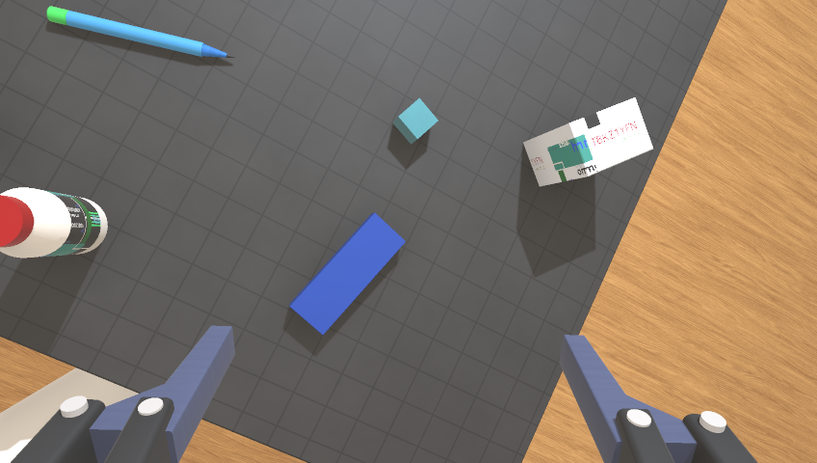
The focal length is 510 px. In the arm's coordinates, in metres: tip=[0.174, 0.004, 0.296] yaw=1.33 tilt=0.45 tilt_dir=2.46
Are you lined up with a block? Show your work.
Block: at (347, 273)
Where the gripper would land: (327, 272)
Offset right in the image ≈ 0.016 m
Offset up in the image ≈ 0.000 m
Image right, in the arm's axes = (cos(yaw), sin(yaw)) = (cos(1.33), sin(1.33)) = (0.238, 0.971)
Image up, in the arm's axes = (-sin(yaw), cos(yaw)) = (-0.971, 0.238)
Move = offset right × image right + offset up × image up = 0.016 × (0.238, 0.971) + 0.000 × (-0.971, 0.238) = (0.004, 0.016) m
Goal = tip + move = (0.174, 0.004) + (0.004, 0.016) = (0.178, 0.020) m
Distance to move = √(0.004² + 0.016²) = 0.016 m
Lined up (within 0.02 m)? 0.016 < 0.02, so yes
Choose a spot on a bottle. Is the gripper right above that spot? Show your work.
Bottle: at (48, 224)
Where the gripper would land: (327, 272)
Offset right in the image ≈ -0.174 m
Offset up in the image ≈ 0.031 m
Image right, in the arm's axes = (cos(yaw), sin(yaw)) = (cos(1.33), sin(1.33)) = (0.238, 0.971)
Image up, in the arm's axes = (-sin(yaw), cos(yaw)) = (-0.971, 0.238)
Move = offset right × image right + offset up × image up = -0.174 × (0.238, 0.971) + 0.031 × (-0.971, 0.238) = (-0.072, -0.162) m
Goal = tip + move = (0.174, 0.004) + (-0.072, -0.162) = (0.102, -0.158) m
Distance to move = √((-0.072)² + (-0.162)²) = 0.177 m
Lined up (within 0.02 m)? 0.177 ≥ 0.02, so no
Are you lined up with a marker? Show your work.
Marker: at (132, 33)
Where the gripper would land: (327, 272)
Offset right in the image ≈ -0.156 m
Offset up in the image ≈ 0.182 m
Image right, in the arm's axes = (cos(yaw), sin(yaw)) = (cos(1.33), sin(1.33)) = (0.238, 0.971)
Image up, in the arm's axes = (-sin(yaw), cos(yaw)) = (-0.971, 0.238)
Move = offset right × image right + offset up × image up = -0.156 × (0.238, 0.971) + 0.182 × (-0.971, 0.238) = (-0.214, -0.108) m
Goal = tip + move = (0.174, 0.004) + (-0.214, -0.108) = (-0.040, -0.104) m
Distance to move = √((-0.214)² + (-0.108)²) = 0.240 m
Lined up (within 0.02 m)? 0.240 ≥ 0.02, so no
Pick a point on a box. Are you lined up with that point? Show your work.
Box: at (589, 144)
Where the gripper would land: (327, 272)
Offset right in the image ≈ 0.196 m
Offset up in the image ≈ 0.108 m
Image right, in the arm's axes = (cos(yaw), sin(yaw)) = (cos(1.33), sin(1.33)) = (0.238, 0.971)
Image up, in the arm's axes = (-sin(yaw), cos(yaw)) = (-0.971, 0.238)
Move = offset right × image right + offset up × image up = 0.196 × (0.238, 0.971) + 0.108 × (-0.971, 0.238) = (-0.058, 0.216) m
Goal = tip + move = (0.174, 0.004) + (-0.058, 0.216) = (0.116, 0.220) m
Distance to move = √((-0.058)² + 0.216²) = 0.224 m
Lined up (within 0.02 m)? 0.224 ≥ 0.02, so no
